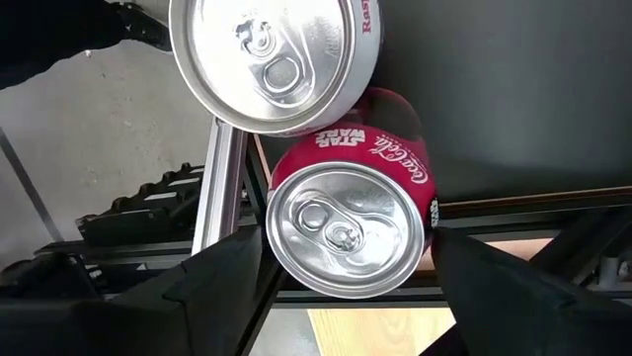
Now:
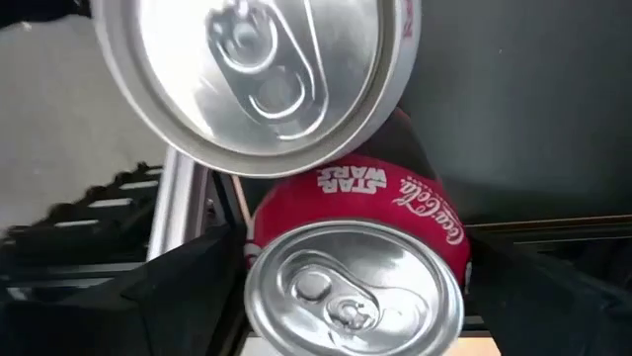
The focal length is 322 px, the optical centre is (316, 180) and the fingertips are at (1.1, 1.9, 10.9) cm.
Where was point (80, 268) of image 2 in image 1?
[140, 247]
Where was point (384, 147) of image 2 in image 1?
[375, 120]
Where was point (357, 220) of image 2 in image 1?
[341, 162]
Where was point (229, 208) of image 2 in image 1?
[261, 195]
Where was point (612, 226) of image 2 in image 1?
[616, 197]
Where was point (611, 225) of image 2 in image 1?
[615, 196]
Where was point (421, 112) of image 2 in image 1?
[428, 101]
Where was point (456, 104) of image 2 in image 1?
[456, 90]
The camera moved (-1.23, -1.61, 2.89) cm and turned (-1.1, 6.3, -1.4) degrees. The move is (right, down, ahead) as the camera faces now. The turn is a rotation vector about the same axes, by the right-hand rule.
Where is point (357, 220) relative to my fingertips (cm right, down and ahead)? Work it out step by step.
In image 1: (341, 162)
Lens distortion: small
With the camera's turn undone = (341, 162) rotated by (1.1, -6.3, 1.4) degrees = (306, 156)
Parallax in y = 156 - 220 = -64 px
Pixels from centre = 156 - 180 = -24 px
Depth = (focal length · move down - pixels from centre · move ahead) / parallax = (322 · (-1.61) - (-24) · 2.89) / (-64) = (-518.42 - (-69.36)) / (-64) = -449.06 / (-64) = 7.0 cm
Right of the camera = (x - centre x) · depth / focal length = (357 - 316) · 7.0 / 322 = 0.9 cm
Down from the camera = (y - centre y) · depth / focal length = (220 - 180) · 7.0 / 322 = 0.9 cm
From the fingertips = (right, down, depth) - fingertips = (0.9, 0.9, 7.0) - (1.1, 1.9, 10.9) = (-0.2, -1.0, -3.9) cm
Between the fingers? no
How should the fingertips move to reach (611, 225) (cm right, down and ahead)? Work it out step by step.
In image 1: (615, 196)
Lens distortion: small
With the camera's turn undone = (615, 196) rotated by (1.1, -6.3, 1.4) degrees = (554, 195)
Parallax in x = 554 - 611 = -57 px
Pixels from centre = 554 - 316 = 238 px
Depth = (focal length · move right - pixels from centre · move ahead) / parallax = (322 · (-1.23) - 238 · 2.89) / (-57) = (-396.06 - 687.82) / (-57) = -1083.88 / (-57) = 19.0 cm
Right of the camera ≈ 17.7 cm
Down from the camera ≈ 2.7 cm
From the fingertips = (right, down, depth) - fingertips = (17.7, 2.7, 19.0) - (1.1, 1.9, 10.9) = (16.6, 0.8, 8.1) cm
Between the fingers? no
